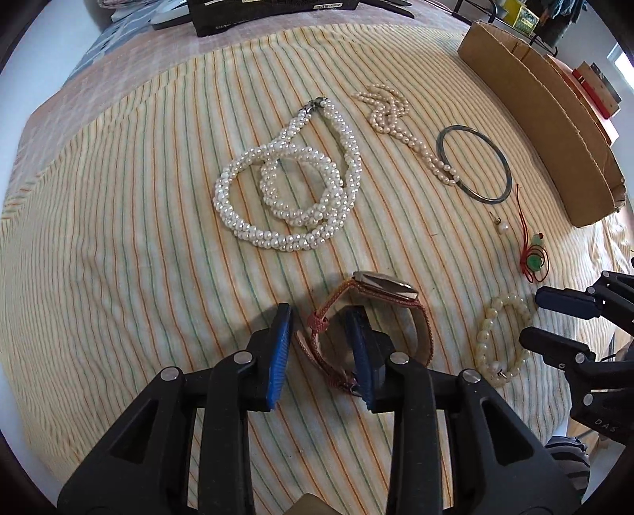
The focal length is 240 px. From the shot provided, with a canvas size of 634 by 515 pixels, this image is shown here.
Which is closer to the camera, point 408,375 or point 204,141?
point 408,375

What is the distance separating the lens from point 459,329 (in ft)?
0.382

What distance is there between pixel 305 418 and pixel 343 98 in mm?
204

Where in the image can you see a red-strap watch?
(372, 312)

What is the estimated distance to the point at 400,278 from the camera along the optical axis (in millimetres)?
122

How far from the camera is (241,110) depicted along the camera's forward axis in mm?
145

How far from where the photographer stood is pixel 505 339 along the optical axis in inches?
4.55

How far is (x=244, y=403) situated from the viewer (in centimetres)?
6.1

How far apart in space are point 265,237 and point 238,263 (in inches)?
0.76

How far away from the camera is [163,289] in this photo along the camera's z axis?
11.2cm

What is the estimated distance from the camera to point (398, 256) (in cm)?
12.5

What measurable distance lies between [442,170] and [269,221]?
11.6 cm

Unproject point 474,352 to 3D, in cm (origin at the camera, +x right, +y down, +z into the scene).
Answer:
(9.2, 6.0, 11.3)

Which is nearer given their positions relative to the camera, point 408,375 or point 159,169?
point 408,375

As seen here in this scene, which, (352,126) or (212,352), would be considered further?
(352,126)

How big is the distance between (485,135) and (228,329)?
0.778 ft

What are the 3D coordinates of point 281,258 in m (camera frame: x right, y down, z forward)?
(-0.018, 0.004, 0.121)

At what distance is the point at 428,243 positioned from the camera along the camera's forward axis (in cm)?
12.8
